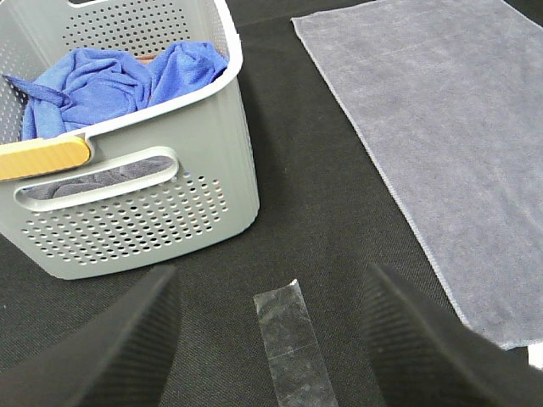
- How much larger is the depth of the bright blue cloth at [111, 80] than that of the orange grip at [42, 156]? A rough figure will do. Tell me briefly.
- The bright blue cloth at [111, 80] sits 10 inches further back.
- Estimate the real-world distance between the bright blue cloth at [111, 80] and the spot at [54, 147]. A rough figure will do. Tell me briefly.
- About 11 inches, straight-line.
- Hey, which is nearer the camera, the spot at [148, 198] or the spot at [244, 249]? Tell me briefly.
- Closer: the spot at [148, 198]
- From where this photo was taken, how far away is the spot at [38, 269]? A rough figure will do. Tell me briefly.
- Maybe 17 inches.
